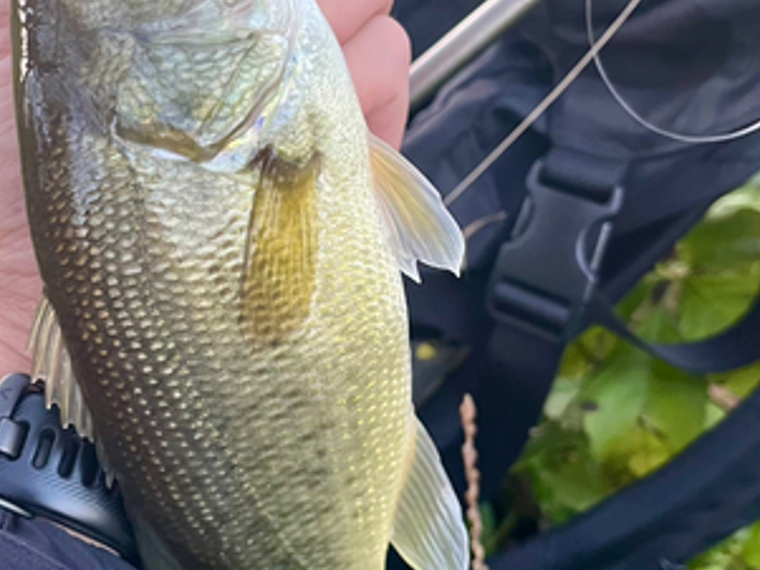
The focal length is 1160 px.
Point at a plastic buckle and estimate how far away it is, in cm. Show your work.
Location: (554, 255)
Endpoints: (526, 329), (579, 185)
Span in pixels = √((579 - 526)² + (329 - 185)²) = 153 px
Actual span ≈ 4.6 cm
Distance from the camera = focal length · actual span / span in pixels = 1160 · 4.6 / 153 = 34.9 cm
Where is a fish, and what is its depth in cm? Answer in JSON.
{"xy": [220, 261], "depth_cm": 26.3}
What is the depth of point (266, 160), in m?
0.267
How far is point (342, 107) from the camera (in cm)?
27.0
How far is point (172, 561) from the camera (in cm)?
29.5
